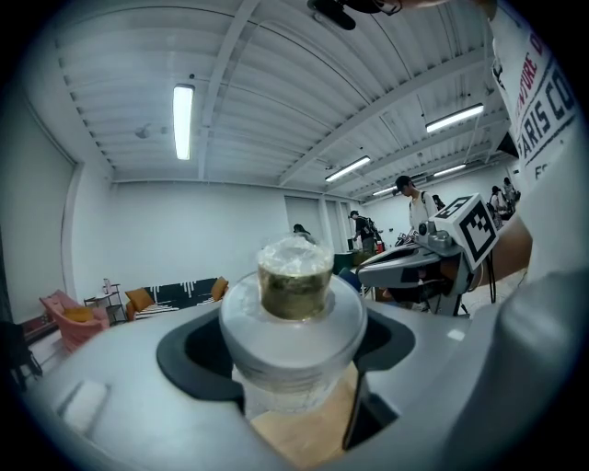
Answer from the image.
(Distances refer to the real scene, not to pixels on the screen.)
Say how far the spot at pixel (175, 226) is from the spot at pixel (172, 228). -> 0.07 m
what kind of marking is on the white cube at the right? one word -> fiducial
Of the stubby gold knob at pixel (294, 281) and the spot at pixel (337, 136), which is a longer way from the camera? -> That would be the spot at pixel (337, 136).
For the log: distance between the stubby gold knob at pixel (294, 281) and the spot at pixel (277, 126)? -> 2.45 m
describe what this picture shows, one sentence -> A fisheye gripper view of a short gold-coloured piece with a clear top in the centre, with a white room behind it containing a sofa, a pink chair, several people and another gripper-like device.
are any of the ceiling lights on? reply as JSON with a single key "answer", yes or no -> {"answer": "yes"}
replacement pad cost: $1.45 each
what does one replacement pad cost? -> $1.45 each
